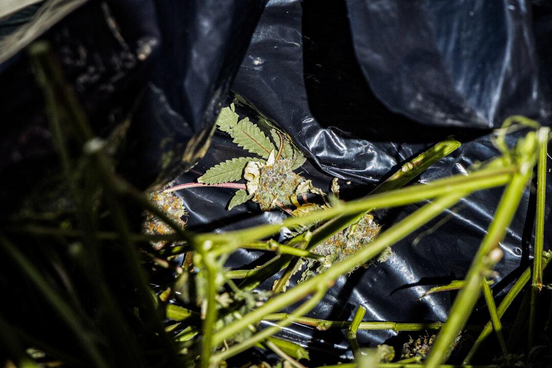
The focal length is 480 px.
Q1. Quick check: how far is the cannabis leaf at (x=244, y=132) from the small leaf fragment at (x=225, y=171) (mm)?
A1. 20 mm or so.

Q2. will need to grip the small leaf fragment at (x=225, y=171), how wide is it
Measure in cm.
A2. 1.0 cm

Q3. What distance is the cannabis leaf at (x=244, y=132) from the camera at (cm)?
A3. 22.6 cm, roughly.

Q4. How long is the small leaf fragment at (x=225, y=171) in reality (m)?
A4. Around 0.028 m long.

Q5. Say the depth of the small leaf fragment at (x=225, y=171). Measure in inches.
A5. 8.9 in.

